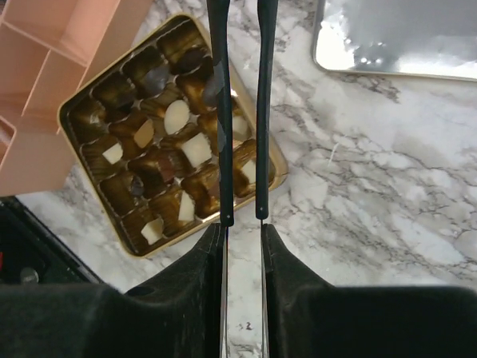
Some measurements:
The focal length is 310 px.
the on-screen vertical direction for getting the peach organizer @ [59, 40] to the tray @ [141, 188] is down
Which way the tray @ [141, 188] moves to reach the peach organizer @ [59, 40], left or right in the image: left.
